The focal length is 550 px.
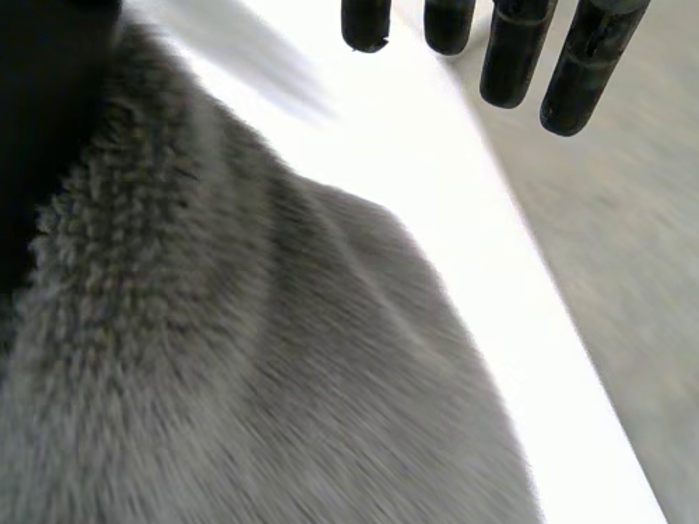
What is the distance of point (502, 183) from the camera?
756 mm

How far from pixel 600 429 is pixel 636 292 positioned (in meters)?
0.172

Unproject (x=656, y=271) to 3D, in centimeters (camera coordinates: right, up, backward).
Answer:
(34.7, -1.1, -62.4)

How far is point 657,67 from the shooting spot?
0.676 meters

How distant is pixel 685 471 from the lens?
0.564 meters

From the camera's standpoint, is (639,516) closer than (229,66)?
No

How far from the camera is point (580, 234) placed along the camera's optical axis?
0.690m

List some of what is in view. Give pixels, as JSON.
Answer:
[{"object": "fluffy towel", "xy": [264, 390]}]

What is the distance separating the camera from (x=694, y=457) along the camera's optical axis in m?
0.562

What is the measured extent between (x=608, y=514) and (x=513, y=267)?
250 millimetres

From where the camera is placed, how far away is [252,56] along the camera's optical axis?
35.2 cm

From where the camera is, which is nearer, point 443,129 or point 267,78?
point 267,78

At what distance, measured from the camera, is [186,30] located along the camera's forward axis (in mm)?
307

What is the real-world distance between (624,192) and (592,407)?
26.7 cm

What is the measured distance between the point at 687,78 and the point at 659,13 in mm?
106

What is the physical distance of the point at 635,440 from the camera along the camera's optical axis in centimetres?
59.9

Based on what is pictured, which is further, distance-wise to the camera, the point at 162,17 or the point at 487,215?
the point at 487,215

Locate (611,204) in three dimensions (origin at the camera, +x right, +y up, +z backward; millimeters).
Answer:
(321, 70, -674)
